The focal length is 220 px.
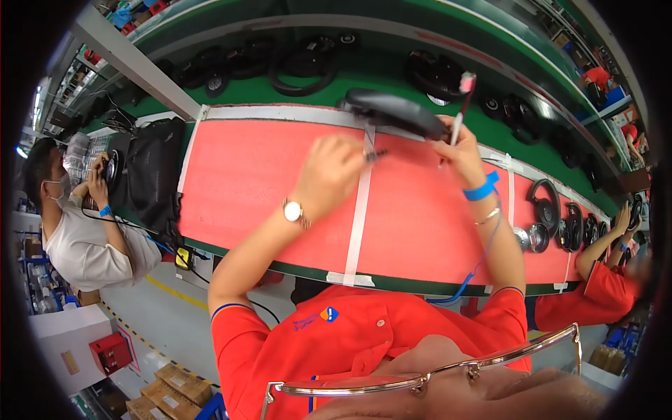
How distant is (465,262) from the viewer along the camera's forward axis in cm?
37.2

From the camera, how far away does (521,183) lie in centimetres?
38.5

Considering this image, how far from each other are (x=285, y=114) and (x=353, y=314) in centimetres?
39.7

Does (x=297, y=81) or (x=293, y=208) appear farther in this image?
(x=297, y=81)

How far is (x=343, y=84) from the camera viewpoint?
0.41 metres

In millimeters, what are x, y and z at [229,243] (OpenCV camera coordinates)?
(-214, 55, 375)

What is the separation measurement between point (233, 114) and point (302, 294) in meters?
0.47

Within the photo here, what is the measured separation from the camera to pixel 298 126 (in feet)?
1.32

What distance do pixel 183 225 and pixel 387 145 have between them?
46.7cm

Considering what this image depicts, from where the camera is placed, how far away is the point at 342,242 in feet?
1.23

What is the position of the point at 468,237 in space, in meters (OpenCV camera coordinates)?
(0.260, 0.045, 0.375)

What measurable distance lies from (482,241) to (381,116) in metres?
0.27

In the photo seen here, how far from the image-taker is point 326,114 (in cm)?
40.0

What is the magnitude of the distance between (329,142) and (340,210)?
137 millimetres

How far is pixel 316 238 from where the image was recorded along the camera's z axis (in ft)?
1.21

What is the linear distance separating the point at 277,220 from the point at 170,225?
299 millimetres

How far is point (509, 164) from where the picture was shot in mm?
392

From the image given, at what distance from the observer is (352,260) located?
1.229 ft

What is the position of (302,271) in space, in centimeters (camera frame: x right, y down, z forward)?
(-6.8, 10.2, 37.5)
